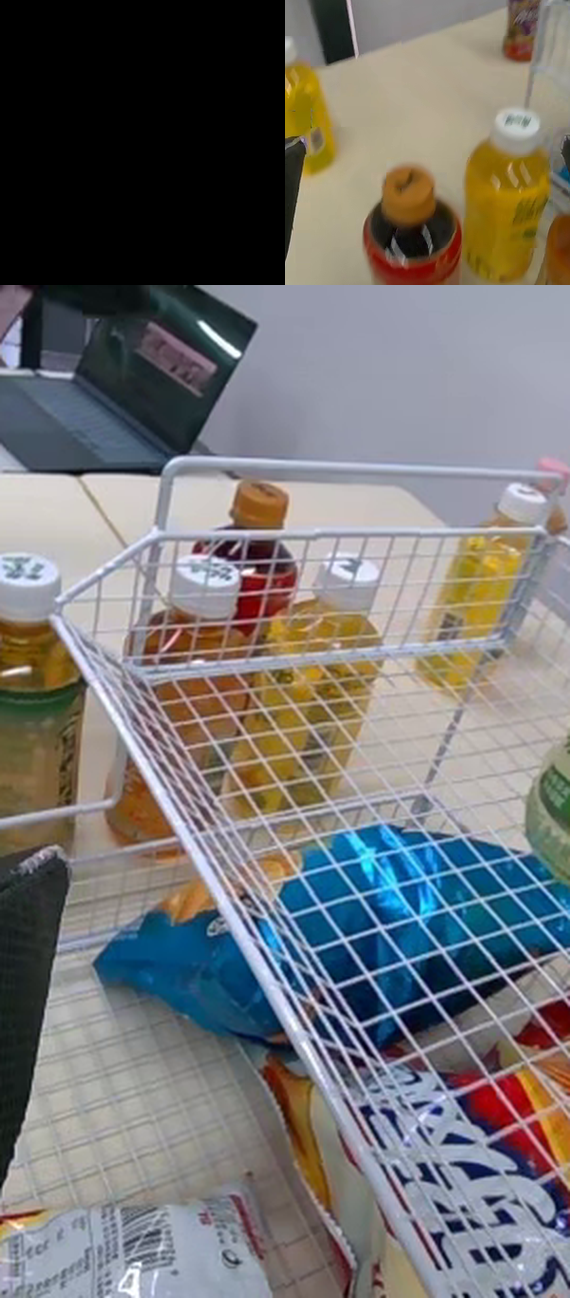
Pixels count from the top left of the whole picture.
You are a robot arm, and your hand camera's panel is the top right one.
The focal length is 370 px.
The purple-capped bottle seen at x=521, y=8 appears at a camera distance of 534 mm.
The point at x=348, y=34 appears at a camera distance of 753 mm.
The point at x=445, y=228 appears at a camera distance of 223 mm.
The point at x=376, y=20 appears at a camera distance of 783 mm.
